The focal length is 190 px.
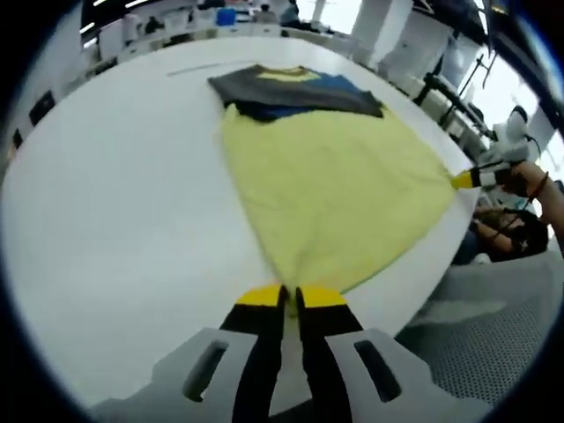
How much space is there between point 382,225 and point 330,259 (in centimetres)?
6.8

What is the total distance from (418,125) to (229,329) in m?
0.52

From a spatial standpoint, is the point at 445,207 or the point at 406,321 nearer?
the point at 406,321

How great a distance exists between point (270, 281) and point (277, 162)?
112 millimetres

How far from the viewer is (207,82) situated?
0.880ft

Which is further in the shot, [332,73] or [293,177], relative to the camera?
[332,73]

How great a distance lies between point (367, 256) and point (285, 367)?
0.360ft

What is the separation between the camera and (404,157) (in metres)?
0.24

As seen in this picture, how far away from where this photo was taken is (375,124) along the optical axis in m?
0.28

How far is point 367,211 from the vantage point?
0.17 metres

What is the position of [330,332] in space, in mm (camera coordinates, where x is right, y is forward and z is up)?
(17, 63, -51)

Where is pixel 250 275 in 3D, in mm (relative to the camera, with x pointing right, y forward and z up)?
(-27, 123, -47)

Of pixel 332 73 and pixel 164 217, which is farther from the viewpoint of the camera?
pixel 332 73

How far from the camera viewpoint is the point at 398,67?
2.82m

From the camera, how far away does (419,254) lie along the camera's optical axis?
6.24 inches

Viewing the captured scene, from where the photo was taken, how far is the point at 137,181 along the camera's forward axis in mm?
141

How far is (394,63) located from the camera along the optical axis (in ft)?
8.68

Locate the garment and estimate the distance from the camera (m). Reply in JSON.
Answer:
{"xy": [330, 181], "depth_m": 0.181}
